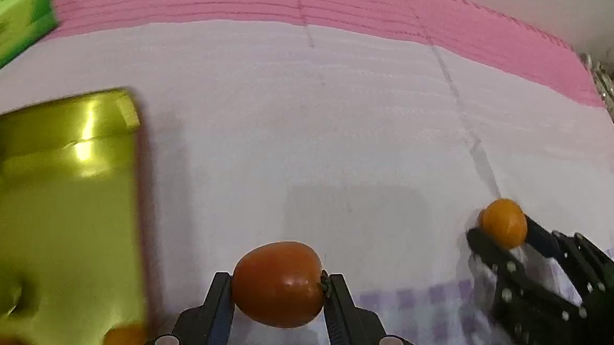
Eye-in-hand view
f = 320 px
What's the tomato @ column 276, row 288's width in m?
0.03 m
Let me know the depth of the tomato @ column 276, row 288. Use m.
It's 0.10 m away.
